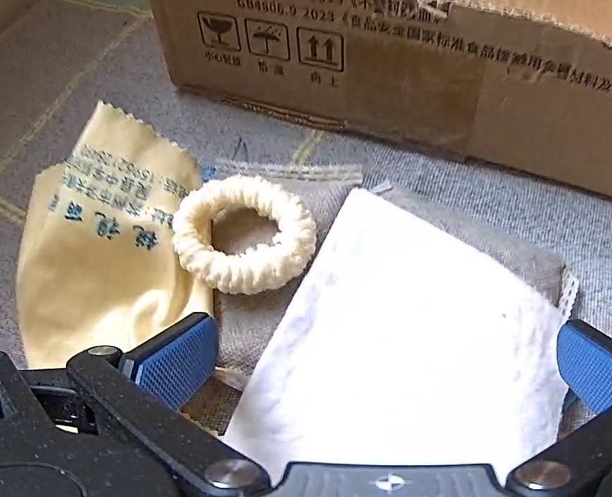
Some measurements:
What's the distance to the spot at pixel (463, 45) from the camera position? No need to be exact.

around 7 in

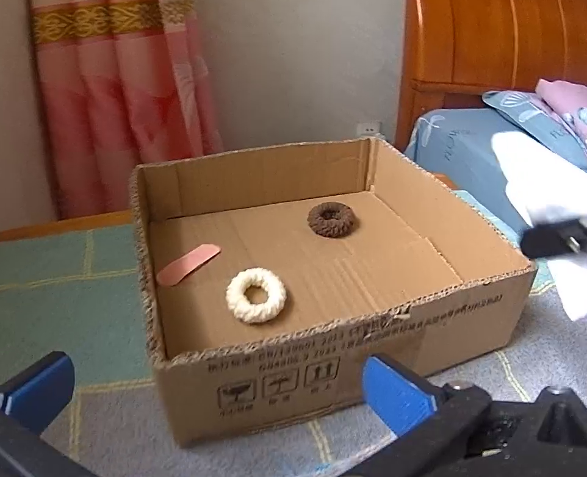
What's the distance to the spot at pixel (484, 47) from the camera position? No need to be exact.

around 45 in

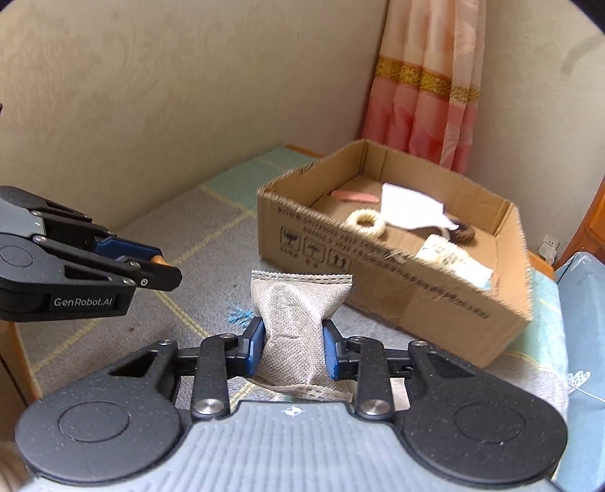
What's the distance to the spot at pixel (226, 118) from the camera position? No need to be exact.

around 15 in

